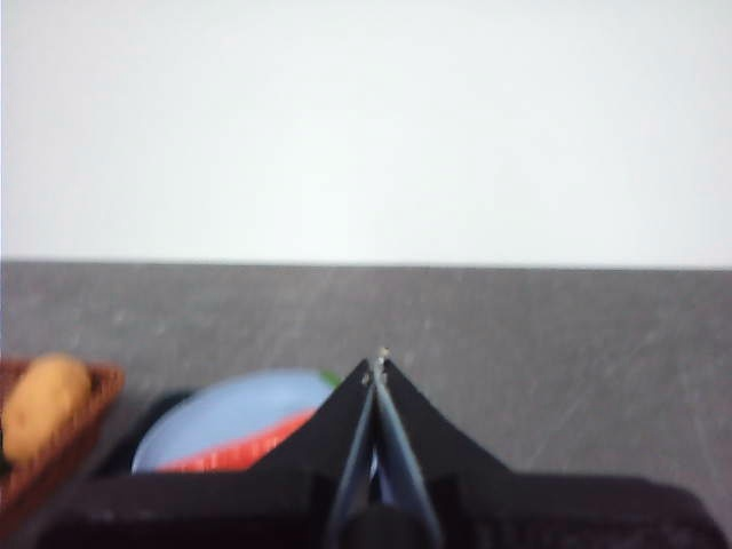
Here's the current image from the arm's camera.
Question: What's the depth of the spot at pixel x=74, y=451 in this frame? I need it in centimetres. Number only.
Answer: 41.3

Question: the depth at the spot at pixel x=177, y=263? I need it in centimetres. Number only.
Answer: 85.3

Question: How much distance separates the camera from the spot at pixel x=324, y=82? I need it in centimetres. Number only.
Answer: 73.0

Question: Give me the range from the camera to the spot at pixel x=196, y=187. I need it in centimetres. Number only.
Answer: 81.7

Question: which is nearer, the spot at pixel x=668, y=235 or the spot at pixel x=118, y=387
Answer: spot at pixel x=118, y=387

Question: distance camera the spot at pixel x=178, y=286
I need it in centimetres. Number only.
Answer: 77.1

